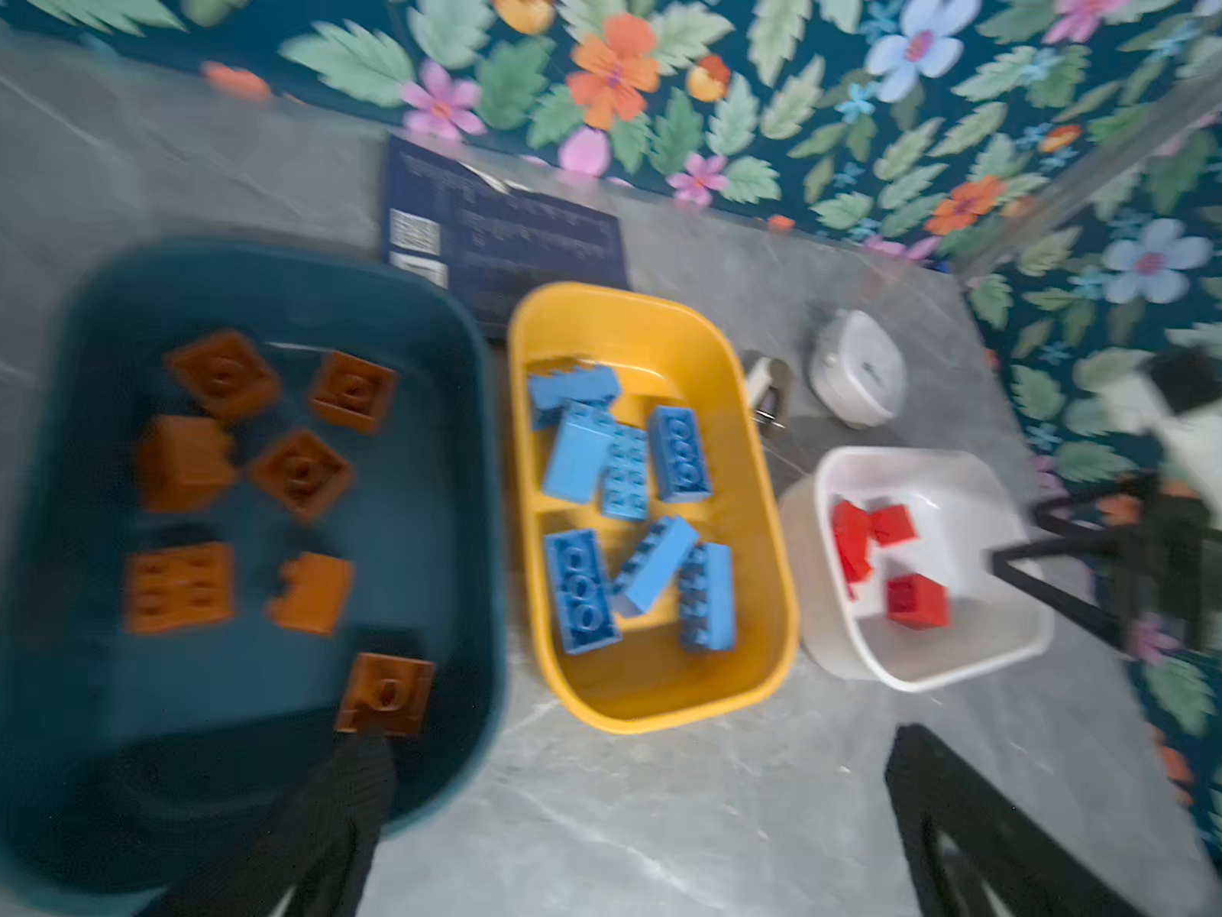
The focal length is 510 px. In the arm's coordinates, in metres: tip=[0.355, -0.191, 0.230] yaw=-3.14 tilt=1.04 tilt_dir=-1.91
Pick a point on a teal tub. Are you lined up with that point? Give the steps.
Teal tub: pixel (473, 476)
Spot straight below the gripper: (477, 747)
Gap right in the picture ≈ -0.018 m
Gap up in the picture ≈ 0.119 m
Picture right, in the arm's axes = (cos(yaw), sin(yaw)) = (cos(-3.14), sin(-3.14)) = (-1.000, -0.002)
Picture up, in the arm's axes = (-sin(yaw), cos(yaw)) = (0.002, -1.000)
Move = gap right * picture right + gap up * picture up = -0.018 * (-1.000, -0.002) + 0.119 * (0.002, -1.000) = (0.018, -0.119) m
Goal = tip + move = (0.355, -0.191) + (0.018, -0.119) = (0.373, -0.310) m
Distance to move = sqrt(0.018^2 + (-0.119)^2) = 0.120 m
Lined up (within 0.02 m)? 0.120 >= 0.02, so no
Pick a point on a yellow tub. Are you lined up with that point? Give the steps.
Yellow tub: pixel (632, 305)
Spot straight below the gripper: (477, 747)
Gap right in the picture ≈ 0.060 m
Gap up in the picture ≈ 0.244 m
Picture right, in the arm's axes = (cos(yaw), sin(yaw)) = (cos(-3.14), sin(-3.14)) = (-1.000, -0.002)
Picture up, in the arm's axes = (-sin(yaw), cos(yaw)) = (0.002, -1.000)
Move = gap right * picture right + gap up * picture up = 0.060 * (-1.000, -0.002) + 0.244 * (0.002, -1.000) = (-0.060, -0.244) m
Goal = tip + move = (0.355, -0.191) + (-0.060, -0.244) = (0.295, -0.435) m
Distance to move = sqrt((-0.060)^2 + (-0.244)^2) = 0.251 m
Lined up (within 0.02 m)? 0.251 >= 0.02, so no
